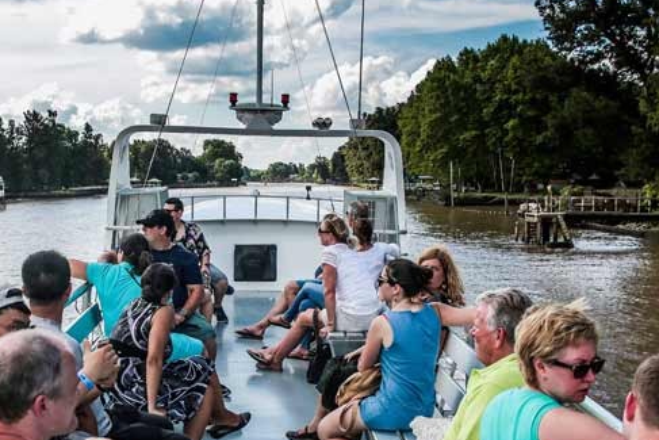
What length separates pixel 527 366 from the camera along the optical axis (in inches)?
99.0

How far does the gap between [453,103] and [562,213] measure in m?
33.3

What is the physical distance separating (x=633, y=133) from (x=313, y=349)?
129 feet

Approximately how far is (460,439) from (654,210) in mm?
50076

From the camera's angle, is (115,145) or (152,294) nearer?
(152,294)

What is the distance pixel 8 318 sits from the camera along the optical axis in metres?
3.05

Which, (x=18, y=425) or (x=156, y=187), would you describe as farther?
(x=156, y=187)

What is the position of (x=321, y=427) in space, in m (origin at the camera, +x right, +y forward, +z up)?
(-0.04, 4.76, -1.11)

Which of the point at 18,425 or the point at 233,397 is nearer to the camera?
the point at 18,425

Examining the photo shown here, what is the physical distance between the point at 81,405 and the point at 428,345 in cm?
184

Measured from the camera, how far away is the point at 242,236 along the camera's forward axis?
1187 cm

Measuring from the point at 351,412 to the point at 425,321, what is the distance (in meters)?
0.63

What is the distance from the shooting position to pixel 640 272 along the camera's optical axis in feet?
112

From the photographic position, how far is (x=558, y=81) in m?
48.7

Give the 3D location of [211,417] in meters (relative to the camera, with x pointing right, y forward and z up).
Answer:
(-0.78, 5.84, -1.30)

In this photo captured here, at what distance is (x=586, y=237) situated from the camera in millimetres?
48000

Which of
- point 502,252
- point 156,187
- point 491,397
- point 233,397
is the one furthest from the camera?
point 502,252

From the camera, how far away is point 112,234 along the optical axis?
834 centimetres

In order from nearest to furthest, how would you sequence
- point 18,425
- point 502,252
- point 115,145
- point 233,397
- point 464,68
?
point 18,425 < point 233,397 < point 115,145 < point 502,252 < point 464,68

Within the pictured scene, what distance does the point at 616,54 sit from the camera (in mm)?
48393

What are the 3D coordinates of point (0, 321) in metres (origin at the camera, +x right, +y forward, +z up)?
(-1.12, 3.04, -0.35)

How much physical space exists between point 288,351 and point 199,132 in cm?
256

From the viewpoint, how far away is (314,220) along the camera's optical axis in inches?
476
